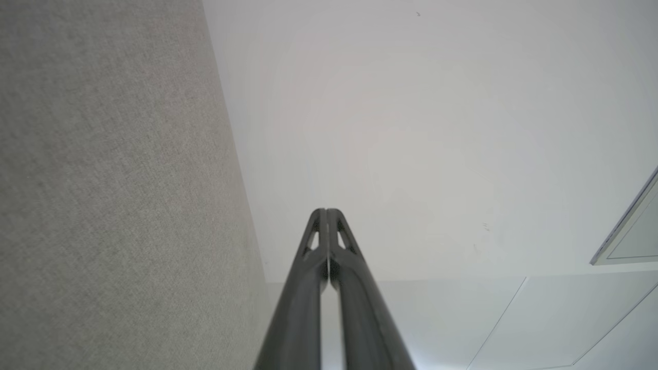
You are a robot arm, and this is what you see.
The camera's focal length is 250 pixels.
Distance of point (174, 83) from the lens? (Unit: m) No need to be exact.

Estimated at 0.24 metres.

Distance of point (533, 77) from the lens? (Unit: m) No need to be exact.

Estimated at 0.48 metres.

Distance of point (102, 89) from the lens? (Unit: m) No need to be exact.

Estimated at 0.16 metres.

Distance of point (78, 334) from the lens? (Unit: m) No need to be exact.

Estimated at 0.14 metres.

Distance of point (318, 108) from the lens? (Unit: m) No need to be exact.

Estimated at 0.56 metres.

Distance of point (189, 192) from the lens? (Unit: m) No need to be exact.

Estimated at 0.26 metres.

